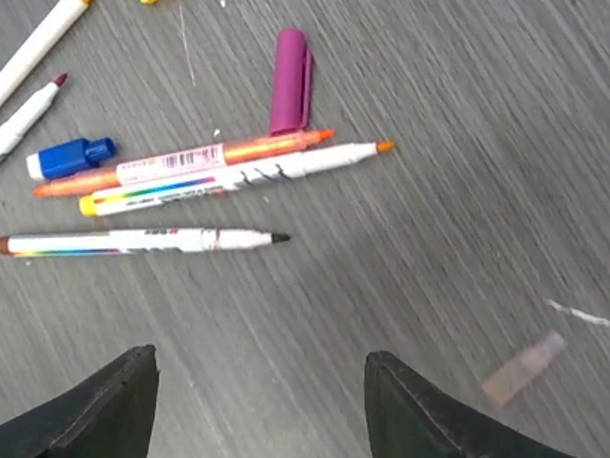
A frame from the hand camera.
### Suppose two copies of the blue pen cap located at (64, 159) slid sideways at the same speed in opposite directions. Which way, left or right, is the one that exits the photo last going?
right

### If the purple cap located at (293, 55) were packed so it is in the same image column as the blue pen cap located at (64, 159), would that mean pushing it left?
yes

